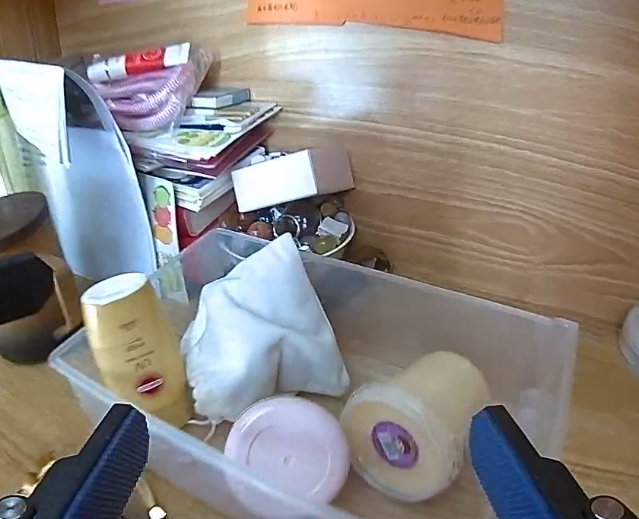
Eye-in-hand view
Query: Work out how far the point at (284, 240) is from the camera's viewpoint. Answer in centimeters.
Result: about 31 cm
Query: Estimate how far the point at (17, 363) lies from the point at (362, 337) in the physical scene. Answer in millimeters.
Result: about 277 mm
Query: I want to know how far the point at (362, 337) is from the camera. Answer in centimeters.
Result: about 32 cm
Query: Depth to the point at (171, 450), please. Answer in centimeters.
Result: about 21 cm
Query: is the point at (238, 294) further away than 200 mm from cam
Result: yes
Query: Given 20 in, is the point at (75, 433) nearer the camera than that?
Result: yes
